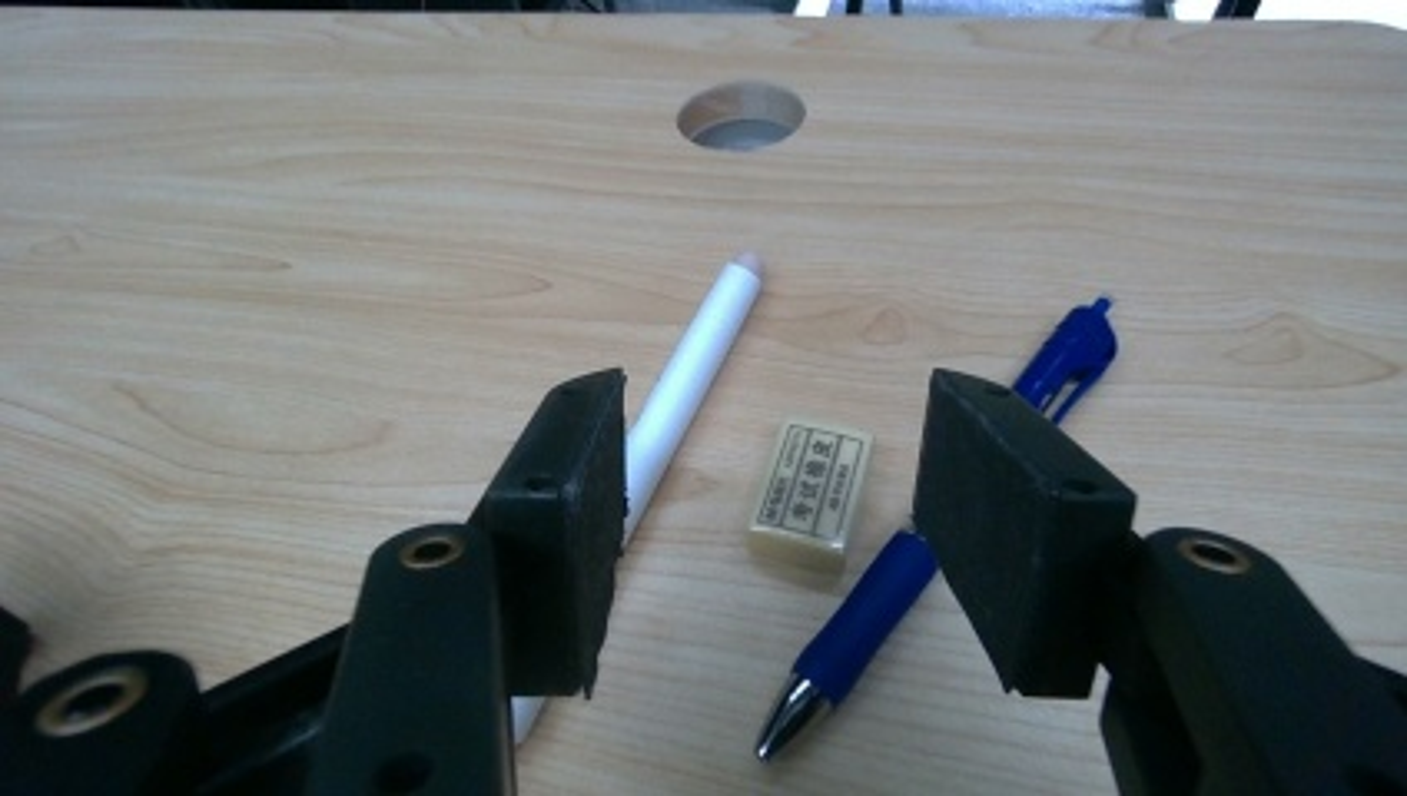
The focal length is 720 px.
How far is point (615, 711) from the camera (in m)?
0.147
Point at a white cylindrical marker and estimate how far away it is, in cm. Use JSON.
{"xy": [691, 379], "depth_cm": 18.7}
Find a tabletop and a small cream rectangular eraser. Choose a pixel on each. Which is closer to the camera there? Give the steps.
Tabletop: at (741, 114), depth ~ 29.7 cm
Small cream rectangular eraser: at (808, 499), depth ~ 15.9 cm
Depths: 15.9 < 29.7
Closer to the camera: small cream rectangular eraser
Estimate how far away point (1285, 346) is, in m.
0.187
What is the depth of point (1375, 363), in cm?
18.1
